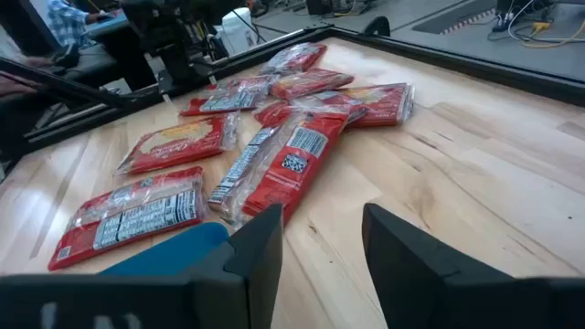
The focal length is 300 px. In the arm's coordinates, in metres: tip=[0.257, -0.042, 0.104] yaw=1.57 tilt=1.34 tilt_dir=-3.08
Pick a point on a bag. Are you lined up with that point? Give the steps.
Bag: at (157, 206)
Spot straight below the gripper: below the picture
Gap right in the picture: about -0.192 m
Gap up in the picture: about 0.165 m
Picture right, in the arm's axes = (cos(yaw), sin(yaw)) = (cos(1.57), sin(1.57)) = (0.001, 1.000)
Picture up, in the arm's axes = (-sin(yaw), cos(yaw)) = (-1.000, 0.001)
Move = gap right * picture right + gap up * picture up = -0.192 * (0.001, 1.000) + 0.165 * (-1.000, 0.001) = (-0.165, -0.192) m
Goal = tip + move = (0.257, -0.042) + (-0.165, -0.192) = (0.092, -0.234) m
Length of the move = sqrt((-0.165)^2 + (-0.192)^2) = 0.253 m
Lined up (within 0.02 m)? 0.253 >= 0.02, so no
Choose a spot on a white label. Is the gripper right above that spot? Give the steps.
White label: at (307, 140)
Spot straight below the gripper: below the picture
Gap right in the picture: about -0.017 m
Gap up in the picture: about 0.202 m
Picture right, in the arm's axes = (cos(yaw), sin(yaw)) = (cos(1.57), sin(1.57)) = (0.001, 1.000)
Picture up, in the arm's axes = (-sin(yaw), cos(yaw)) = (-1.000, 0.001)
Move = gap right * picture right + gap up * picture up = -0.017 * (0.001, 1.000) + 0.202 * (-1.000, 0.001) = (-0.202, -0.017) m
Goal = tip + move = (0.257, -0.042) + (-0.202, -0.017) = (0.055, -0.059) m
Length of the move = sqrt((-0.202)^2 + (-0.017)^2) = 0.203 m
Lined up (within 0.02 m)? 0.203 >= 0.02, so no
